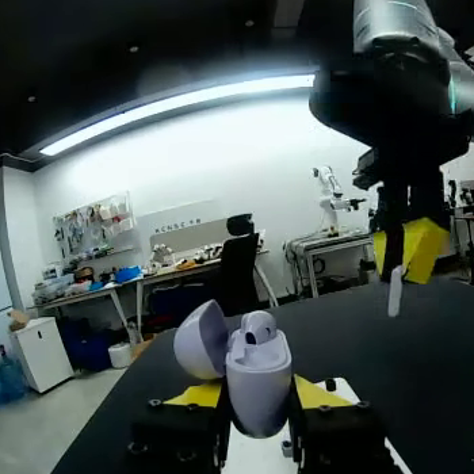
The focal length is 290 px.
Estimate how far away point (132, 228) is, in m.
2.984
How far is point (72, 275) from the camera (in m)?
2.863
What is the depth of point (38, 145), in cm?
248.0
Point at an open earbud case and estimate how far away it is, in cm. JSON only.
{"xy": [257, 374], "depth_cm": 9.2}
